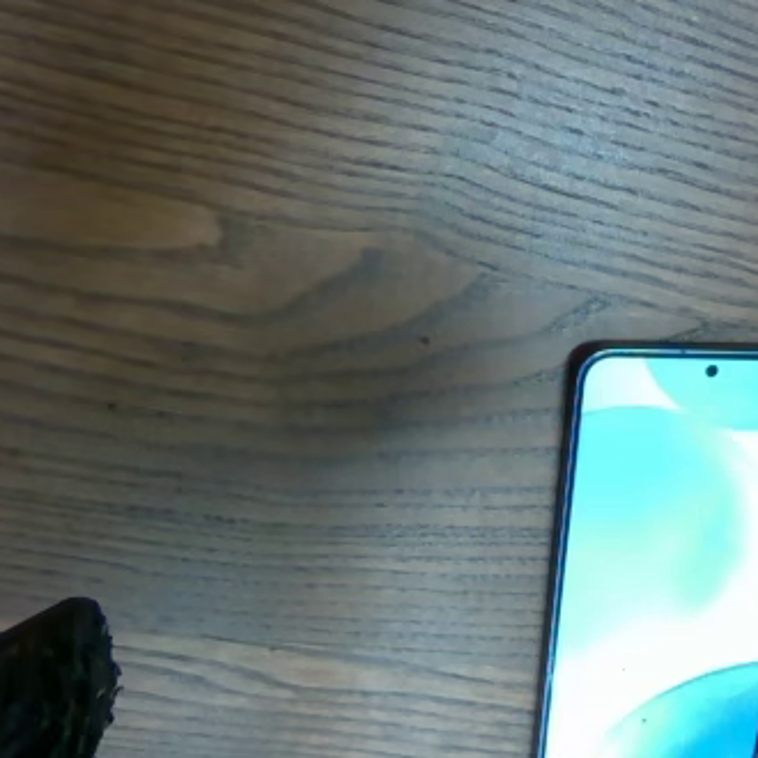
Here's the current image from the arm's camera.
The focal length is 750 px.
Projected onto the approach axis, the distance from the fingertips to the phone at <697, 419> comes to 11.0 centimeters.
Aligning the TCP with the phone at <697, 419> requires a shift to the right.
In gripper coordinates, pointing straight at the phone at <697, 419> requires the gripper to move down.
